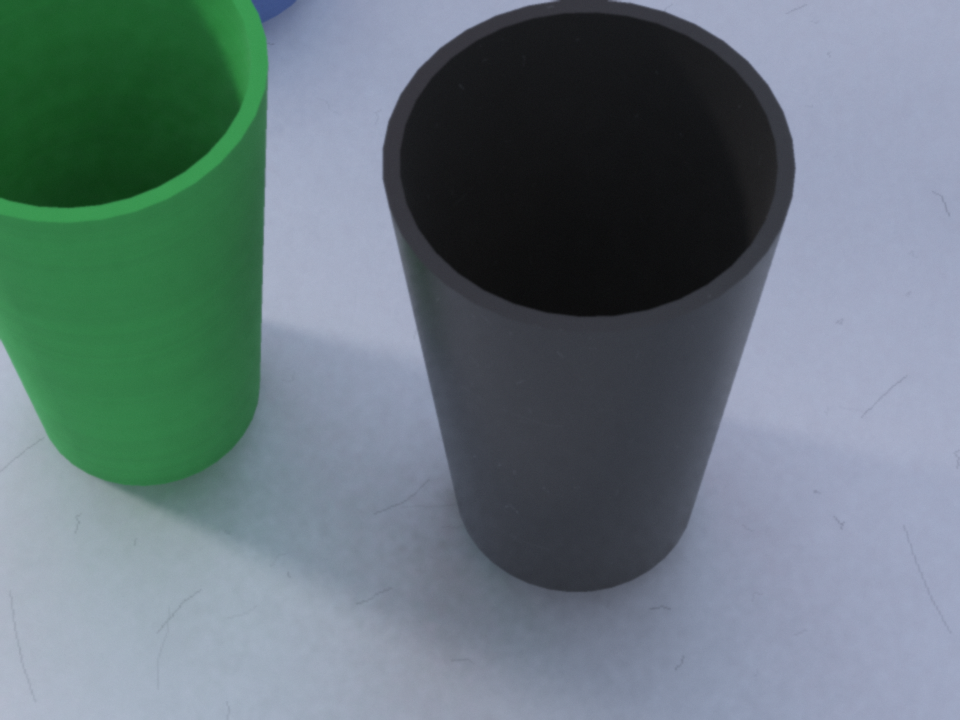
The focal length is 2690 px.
Guess how far the cup @ 584,221 is from the lens. Answer in millimeters. A rough figure will do. Format: JSON
Answer:
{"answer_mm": 516}
What's the z-distance of point 53,404 from the camera? Answer in millimeters. A rough figure will do. Format: JSON
Answer:
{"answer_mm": 525}
Could you estimate how far point 76,178 is from the camera? Answer in millimeters. A rough figure will do. Format: JSON
Answer:
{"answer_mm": 536}
Is point 133,241 more than 200 mm from where the picture was taken? Format: JSON
Answer:
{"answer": true}
At what distance from the camera does point 85,81 appear? Answer in millimeters. A rough figure will do. Format: JSON
Answer:
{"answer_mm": 516}
Measure point 53,404 to the cup @ 584,221, straight line. Answer in millimeters. A rough figure will do. Format: JSON
Answer:
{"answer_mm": 110}
